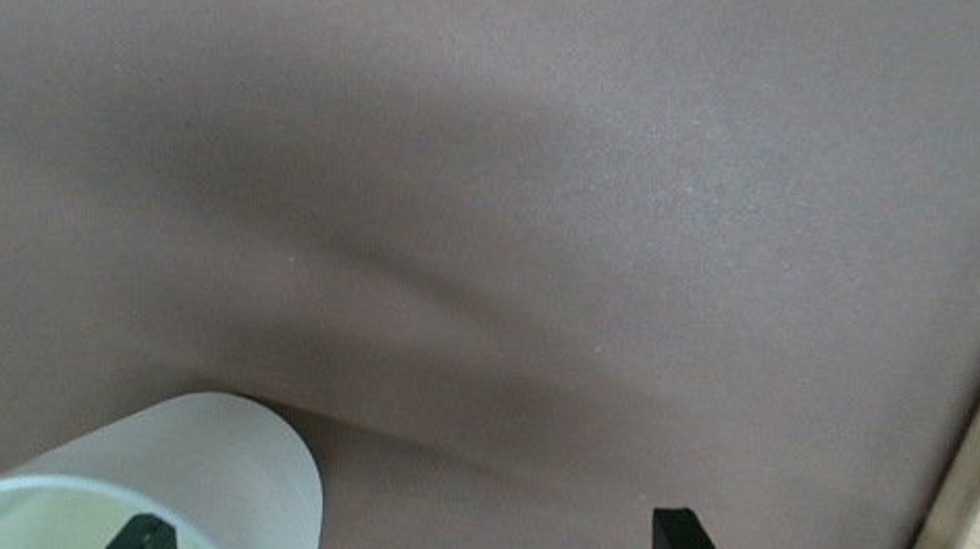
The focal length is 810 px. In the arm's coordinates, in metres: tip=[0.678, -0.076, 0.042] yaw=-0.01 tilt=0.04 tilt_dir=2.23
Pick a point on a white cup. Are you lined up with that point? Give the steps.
White cup: at (215, 464)
Going straight down, the gripper lands at: (427, 444)
Gap right in the image ≈ -0.037 m
Gap up in the image ≈ 0.015 m (measured parallel to the ground, though from here the point appears below the landing spot)
Image right, in the arm's axes = (cos(yaw), sin(yaw)) = (cos(-0.01), sin(-0.01)) = (1.000, -0.010)
Image up, in the arm's axes = (-sin(yaw), cos(yaw)) = (0.010, 1.000)
Move = gap right · image right + gap up · image up = -0.037 · (1.000, -0.010) + 0.015 · (0.010, 1.000) = (-0.037, 0.015) m
New position = tip + move = (0.678, -0.076) + (-0.037, 0.015) = (0.641, -0.061) m
Length of the move = √((-0.037)² + 0.015²) = 0.040 m
Lined up (within 0.02 m)? 0.040 ≥ 0.02, so no
